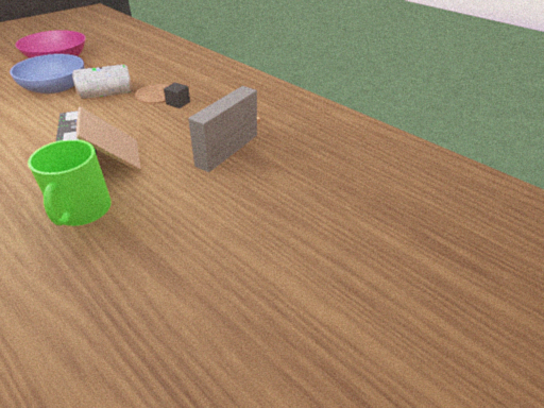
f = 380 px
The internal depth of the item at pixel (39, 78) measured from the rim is 1.7 inches.
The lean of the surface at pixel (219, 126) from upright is 0°.
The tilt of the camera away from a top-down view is 48°.
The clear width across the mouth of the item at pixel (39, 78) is 6.2 inches.
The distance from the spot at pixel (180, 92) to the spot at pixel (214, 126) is 10.3 inches.
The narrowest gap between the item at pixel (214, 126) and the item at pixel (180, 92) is 7.2 inches.
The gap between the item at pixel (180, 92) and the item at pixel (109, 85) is 3.8 inches.
